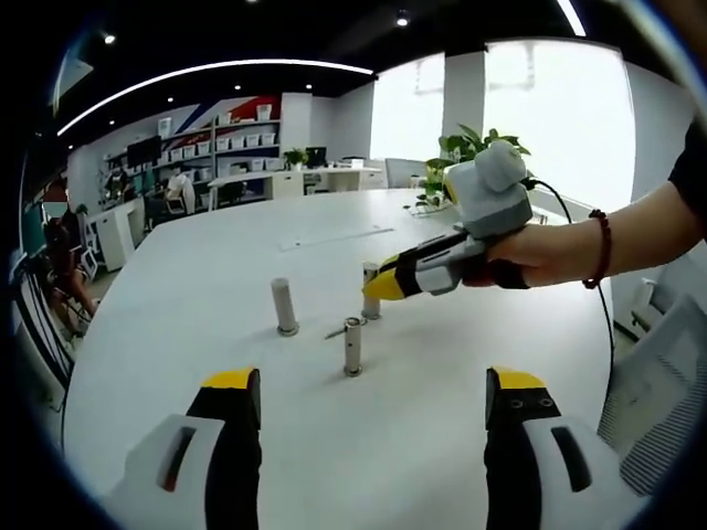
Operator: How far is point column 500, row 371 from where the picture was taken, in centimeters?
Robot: 9.3
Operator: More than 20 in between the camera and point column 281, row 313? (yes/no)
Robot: no
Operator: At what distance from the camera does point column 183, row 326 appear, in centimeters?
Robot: 23.4
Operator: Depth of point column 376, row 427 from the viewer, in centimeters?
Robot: 15.8
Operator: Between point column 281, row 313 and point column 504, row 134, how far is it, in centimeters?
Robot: 279.0
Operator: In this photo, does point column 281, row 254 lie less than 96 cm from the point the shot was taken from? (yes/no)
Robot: yes
